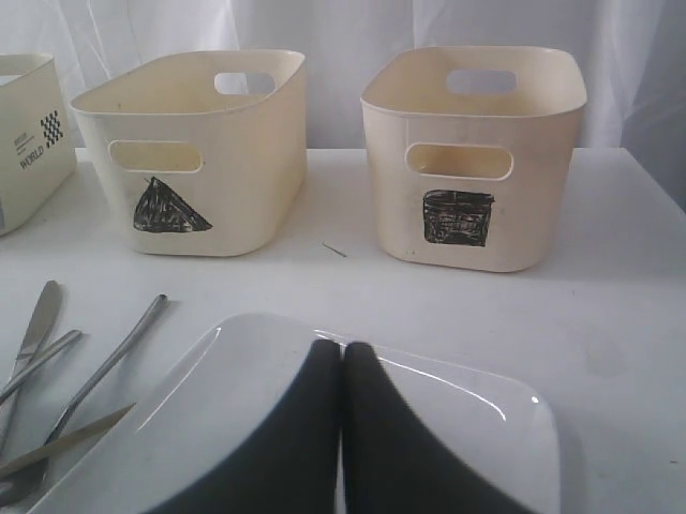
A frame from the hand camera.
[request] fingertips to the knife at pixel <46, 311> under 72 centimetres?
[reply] yes
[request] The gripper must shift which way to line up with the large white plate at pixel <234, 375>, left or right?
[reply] left
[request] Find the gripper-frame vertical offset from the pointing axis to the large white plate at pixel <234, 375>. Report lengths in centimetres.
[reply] 13.2 down
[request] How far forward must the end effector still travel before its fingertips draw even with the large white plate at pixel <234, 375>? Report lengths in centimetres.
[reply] 19.4
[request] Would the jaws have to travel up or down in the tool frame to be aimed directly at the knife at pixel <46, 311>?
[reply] down
